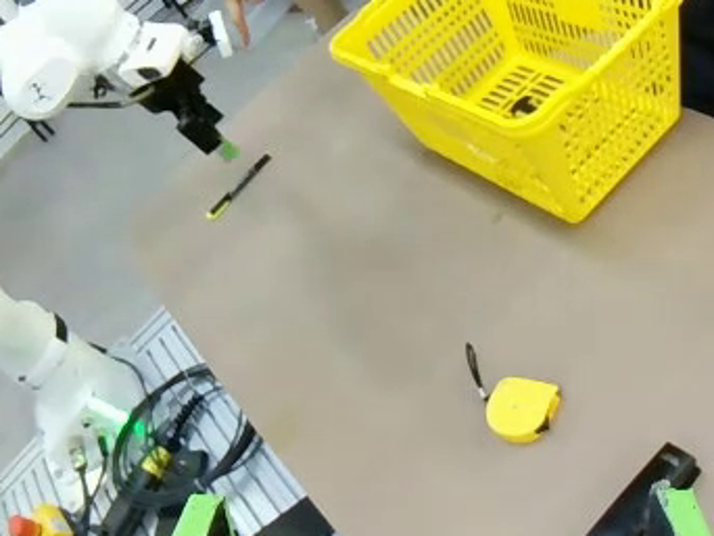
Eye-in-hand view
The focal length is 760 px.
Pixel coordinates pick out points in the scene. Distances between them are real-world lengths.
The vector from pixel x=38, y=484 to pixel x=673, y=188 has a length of 106.2 centimeters.
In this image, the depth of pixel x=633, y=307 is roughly 68.4 centimeters.
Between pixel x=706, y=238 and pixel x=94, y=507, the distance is 91.3 centimeters.
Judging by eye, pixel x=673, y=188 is 73.9 centimeters from the camera.
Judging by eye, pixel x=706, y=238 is 68.4 centimeters from the camera.
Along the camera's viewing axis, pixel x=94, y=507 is 105.3 centimeters out.
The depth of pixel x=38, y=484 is 115.8 centimeters.
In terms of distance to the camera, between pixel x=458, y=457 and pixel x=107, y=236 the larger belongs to pixel x=107, y=236.
